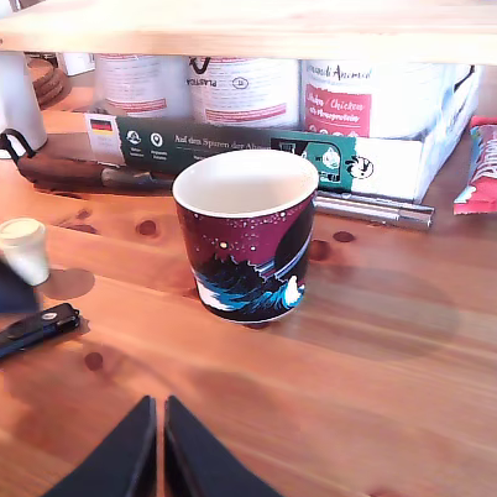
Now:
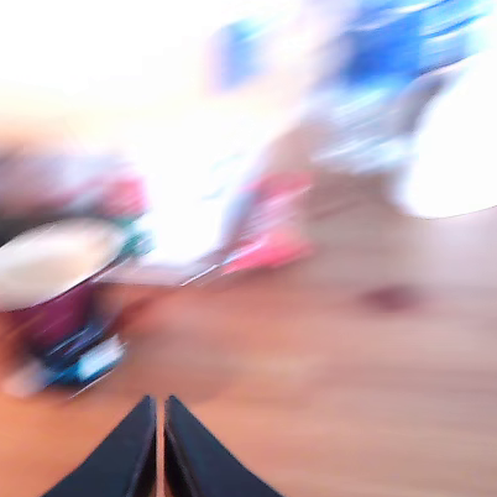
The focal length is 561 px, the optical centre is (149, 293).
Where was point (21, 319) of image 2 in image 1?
[235, 232]
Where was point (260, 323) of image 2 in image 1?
[486, 276]
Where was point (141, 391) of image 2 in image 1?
[341, 326]
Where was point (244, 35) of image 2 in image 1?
out of view
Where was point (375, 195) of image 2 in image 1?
out of view
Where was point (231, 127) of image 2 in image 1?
out of view
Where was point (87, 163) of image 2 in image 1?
[307, 75]
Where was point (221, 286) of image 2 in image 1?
[440, 228]
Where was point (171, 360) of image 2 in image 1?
[376, 300]
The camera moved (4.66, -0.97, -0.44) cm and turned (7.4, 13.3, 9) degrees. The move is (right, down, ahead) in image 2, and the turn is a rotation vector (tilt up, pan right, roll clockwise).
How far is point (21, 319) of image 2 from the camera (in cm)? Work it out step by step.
Match in image 1: (235, 232)
Lens distortion: small
Without the rotation = (235, 232) rotated by (-7.4, -13.3, -9) degrees = (99, 303)
Shift in x = 99 - 21 = 78 px
Pixels from centre = 99 - 149 = -50 px
Depth = (focal length * move right - pixels from centre * move ahead) / shift = (561 * 4.66 - (-50) * (-0.44)) / 78 = (2614.26 - 22) / 78 = 2592.26 / 78 = 33.2 cm
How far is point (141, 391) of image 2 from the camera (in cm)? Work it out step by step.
Match in image 1: (341, 326)
Lens distortion: small
Without the rotation = (341, 326) rotated by (-7.4, -13.3, -9) degrees = (214, 377)
Shift in x = 214 - 141 = 73 px
Pixels from centre = 214 - 149 = 65 px
Depth = (focal length * move right - pixels from centre * move ahead) / shift = (561 * 4.66 - 65 * (-0.44)) / 73 = (2614.26 - (-28.6)) / 73 = 2642.86 / 73 = 36.2 cm
